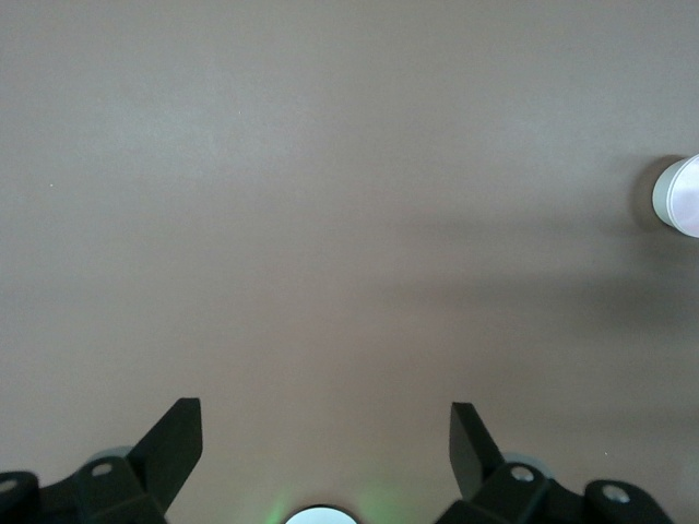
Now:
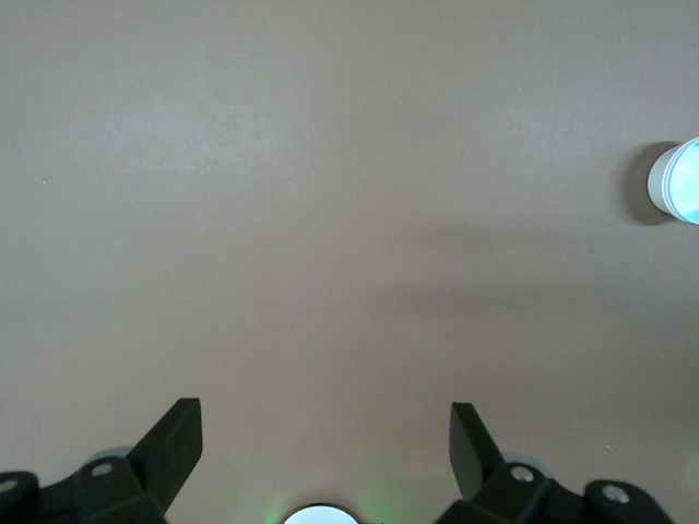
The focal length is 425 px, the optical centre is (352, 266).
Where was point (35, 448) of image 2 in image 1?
[41, 446]
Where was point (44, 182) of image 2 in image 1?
[51, 185]
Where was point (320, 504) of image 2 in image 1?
[321, 506]
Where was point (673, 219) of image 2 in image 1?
[676, 232]
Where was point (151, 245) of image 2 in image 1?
[157, 248]
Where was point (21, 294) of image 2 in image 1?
[28, 295]
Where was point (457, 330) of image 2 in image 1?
[459, 337]
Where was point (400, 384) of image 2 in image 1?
[402, 390]
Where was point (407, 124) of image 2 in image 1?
[415, 133]
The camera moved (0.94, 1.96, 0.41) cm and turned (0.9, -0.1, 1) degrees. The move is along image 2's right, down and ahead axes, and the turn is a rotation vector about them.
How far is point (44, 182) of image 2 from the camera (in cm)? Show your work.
Same point in image 1: (51, 185)
Lens distortion: small
With the camera's turn undone = (51, 185) rotated by (-0.9, 0.1, -1) degrees = (52, 197)
Shift in y = 197 − 182 = 15 px
Pixels from centre = 197 − 266 = -69 px
Depth = (focal length × move down − pixels from centre × move ahead) ÷ shift = (425 × 1.96 − (-69) × 0.41) ÷ 15 = (833 − (-28.29)) ÷ 15 = 861.29 ÷ 15 = 57.4 cm
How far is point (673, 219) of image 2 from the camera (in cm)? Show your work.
Same point in image 1: (676, 232)
Lens distortion: small
With the camera's turn undone = (676, 232) rotated by (-0.9, 0.1, -1) degrees = (676, 233)
Shift in y = 233 − 219 = 14 px
Pixels from centre = 233 − 266 = -33 px
Depth = (focal length × move down − pixels from centre × move ahead) ÷ shift = (425 × 1.96 − (-33) × 0.41) ÷ 14 = (833 − (-13.53)) ÷ 14 = 846.53 ÷ 14 = 60.5 cm
